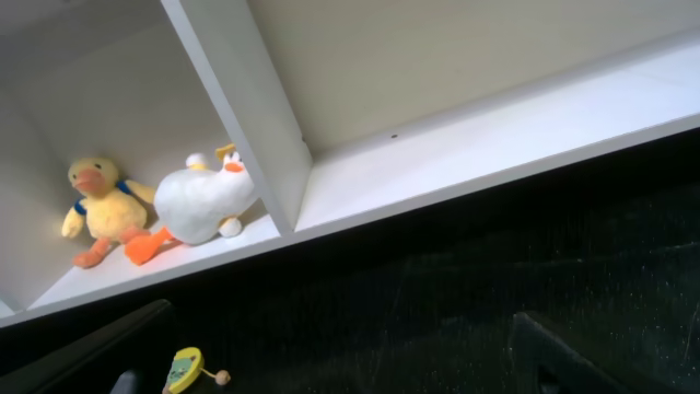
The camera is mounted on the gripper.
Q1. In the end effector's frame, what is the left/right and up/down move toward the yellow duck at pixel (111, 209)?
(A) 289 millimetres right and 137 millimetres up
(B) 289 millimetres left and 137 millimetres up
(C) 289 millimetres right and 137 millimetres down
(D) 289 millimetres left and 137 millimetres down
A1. (D)

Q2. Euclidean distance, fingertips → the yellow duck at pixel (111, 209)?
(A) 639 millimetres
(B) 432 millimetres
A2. (B)

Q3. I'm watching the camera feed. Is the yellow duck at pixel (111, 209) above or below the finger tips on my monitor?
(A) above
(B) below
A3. (A)

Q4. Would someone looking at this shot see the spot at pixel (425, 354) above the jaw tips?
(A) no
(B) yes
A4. (A)

